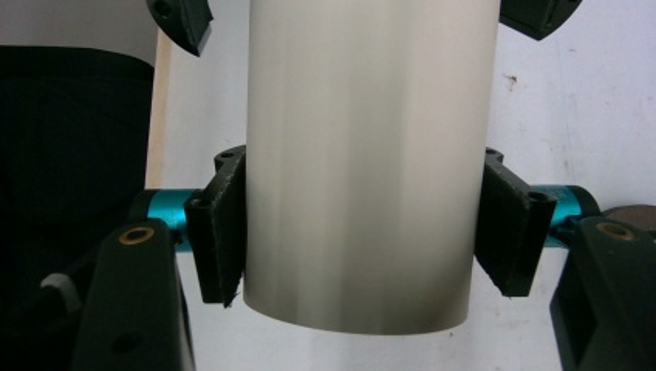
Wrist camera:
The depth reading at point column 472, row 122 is 0.078 meters.
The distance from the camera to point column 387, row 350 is 0.221 meters.
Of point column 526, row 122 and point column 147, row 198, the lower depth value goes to point column 147, row 198.
